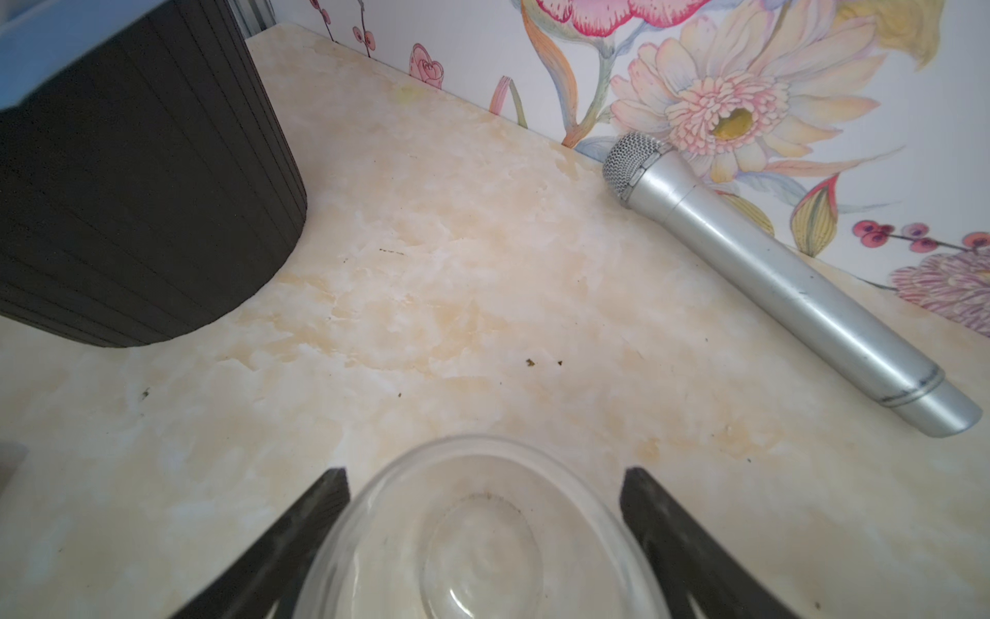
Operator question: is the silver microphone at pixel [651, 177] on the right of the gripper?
yes
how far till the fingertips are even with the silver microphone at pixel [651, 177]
Close to 0.186 m.
